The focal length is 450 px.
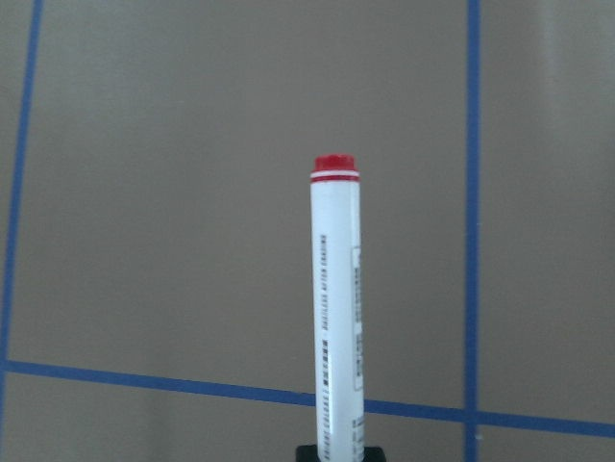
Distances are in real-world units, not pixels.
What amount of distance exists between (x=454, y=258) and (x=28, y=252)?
38.5cm

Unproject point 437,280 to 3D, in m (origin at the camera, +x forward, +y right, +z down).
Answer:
(0.355, 0.104, 0.038)

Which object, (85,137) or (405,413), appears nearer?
(405,413)

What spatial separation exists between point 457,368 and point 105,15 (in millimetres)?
444

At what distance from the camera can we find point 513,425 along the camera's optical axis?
1.108ft

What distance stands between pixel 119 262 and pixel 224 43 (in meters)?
0.22

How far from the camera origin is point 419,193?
14.28 inches

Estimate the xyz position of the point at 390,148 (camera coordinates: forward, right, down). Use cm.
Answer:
(36.9, 6.9, -7.0)

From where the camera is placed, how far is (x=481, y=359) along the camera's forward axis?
34.5 cm

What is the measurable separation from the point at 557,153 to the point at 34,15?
495 mm

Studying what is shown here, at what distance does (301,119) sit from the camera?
38.3 cm

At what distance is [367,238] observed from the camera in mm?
367

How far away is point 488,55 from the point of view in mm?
361

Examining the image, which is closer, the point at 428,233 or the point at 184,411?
the point at 428,233

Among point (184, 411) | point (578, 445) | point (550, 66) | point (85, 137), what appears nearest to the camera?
point (578, 445)

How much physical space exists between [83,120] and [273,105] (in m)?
0.18

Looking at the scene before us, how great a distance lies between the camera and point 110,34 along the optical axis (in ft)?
1.37

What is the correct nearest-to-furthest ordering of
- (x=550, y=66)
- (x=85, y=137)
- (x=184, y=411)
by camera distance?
1. (x=550, y=66)
2. (x=184, y=411)
3. (x=85, y=137)

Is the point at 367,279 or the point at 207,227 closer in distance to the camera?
the point at 367,279

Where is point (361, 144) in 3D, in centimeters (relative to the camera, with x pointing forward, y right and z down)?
(37.3, 4.5, -7.4)

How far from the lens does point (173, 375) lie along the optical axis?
38.7 cm

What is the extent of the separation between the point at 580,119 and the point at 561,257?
10.8 cm

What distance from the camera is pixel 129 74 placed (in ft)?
1.35
